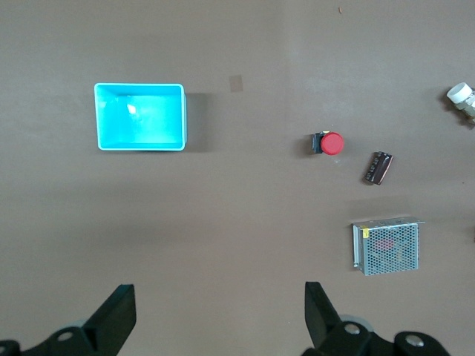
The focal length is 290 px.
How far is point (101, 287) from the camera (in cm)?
59.1
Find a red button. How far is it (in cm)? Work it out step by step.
Position in the image: (332, 144)
Endpoints: (324, 152), (340, 135)
Span in the image = sqrt((340 - 324)^2 + (152 - 135)^2) = 23 px
Physical span: about 3.9 cm
Distance from the camera = focal length * physical span / span in the image = 290 * 3.9 / 23 = 49.2 cm
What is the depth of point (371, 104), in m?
0.548
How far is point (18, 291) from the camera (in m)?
0.586
